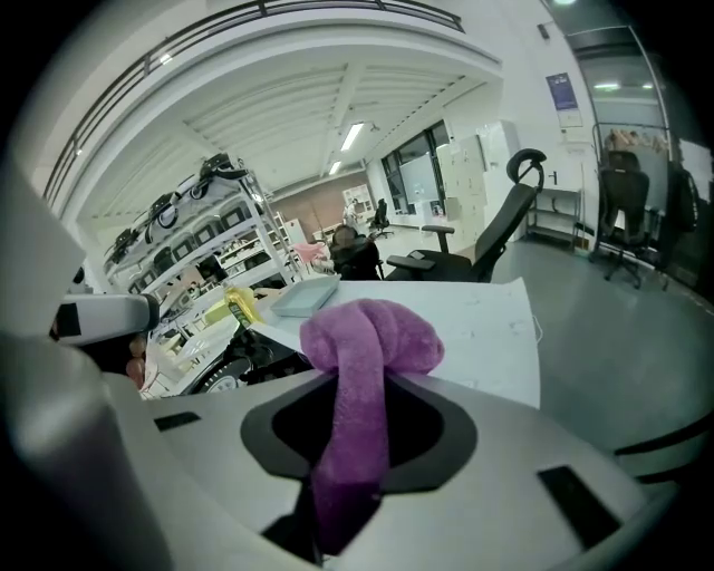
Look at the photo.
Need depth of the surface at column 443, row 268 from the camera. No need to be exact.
Approx. 101 cm
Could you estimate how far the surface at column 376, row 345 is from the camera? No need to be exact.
Approx. 9 cm
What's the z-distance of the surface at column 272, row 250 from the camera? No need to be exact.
Approx. 119 cm
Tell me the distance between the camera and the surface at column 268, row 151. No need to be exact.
Approx. 245 cm
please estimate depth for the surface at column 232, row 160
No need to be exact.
Approx. 88 cm
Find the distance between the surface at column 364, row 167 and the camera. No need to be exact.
Approx. 510 cm
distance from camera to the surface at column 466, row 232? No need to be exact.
Approx. 261 cm
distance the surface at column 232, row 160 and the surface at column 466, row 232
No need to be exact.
Approx. 329 cm
